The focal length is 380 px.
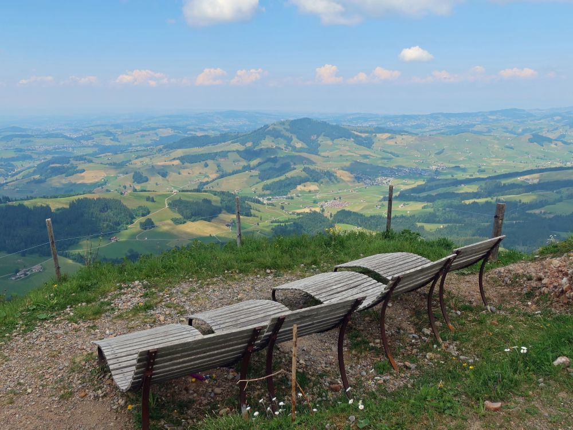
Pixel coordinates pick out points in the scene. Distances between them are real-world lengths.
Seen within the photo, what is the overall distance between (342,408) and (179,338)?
6.75ft

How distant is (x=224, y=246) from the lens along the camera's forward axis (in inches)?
380

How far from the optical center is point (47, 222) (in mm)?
7961

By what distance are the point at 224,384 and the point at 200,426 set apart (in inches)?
35.1

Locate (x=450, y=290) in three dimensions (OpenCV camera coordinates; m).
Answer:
(3.13, 1.45, 7.23)

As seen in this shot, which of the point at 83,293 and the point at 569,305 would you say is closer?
the point at 569,305

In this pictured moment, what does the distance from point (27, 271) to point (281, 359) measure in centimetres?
3502

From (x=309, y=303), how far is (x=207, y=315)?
233 centimetres

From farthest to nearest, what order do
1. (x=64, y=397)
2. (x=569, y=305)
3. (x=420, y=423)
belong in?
(x=569, y=305) > (x=64, y=397) > (x=420, y=423)

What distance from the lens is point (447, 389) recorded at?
3.97 m

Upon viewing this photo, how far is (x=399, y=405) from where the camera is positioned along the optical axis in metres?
3.75

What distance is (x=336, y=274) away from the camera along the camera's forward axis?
6.50 m

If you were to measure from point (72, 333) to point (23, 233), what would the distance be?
272 ft

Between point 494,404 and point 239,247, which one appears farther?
point 239,247

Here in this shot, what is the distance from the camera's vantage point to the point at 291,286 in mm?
6051

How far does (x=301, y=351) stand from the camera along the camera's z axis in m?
5.41

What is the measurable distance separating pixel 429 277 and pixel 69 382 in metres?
5.10

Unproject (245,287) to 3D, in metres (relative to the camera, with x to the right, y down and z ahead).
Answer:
(-0.83, 1.47, 7.68)

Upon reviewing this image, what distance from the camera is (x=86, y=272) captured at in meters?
7.98

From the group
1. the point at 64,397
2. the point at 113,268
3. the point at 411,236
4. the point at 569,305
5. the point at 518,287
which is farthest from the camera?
the point at 411,236

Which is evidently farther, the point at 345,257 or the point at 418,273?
the point at 345,257

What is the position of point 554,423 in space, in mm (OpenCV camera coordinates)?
(2361, 1836, 3334)

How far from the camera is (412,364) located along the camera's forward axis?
505cm
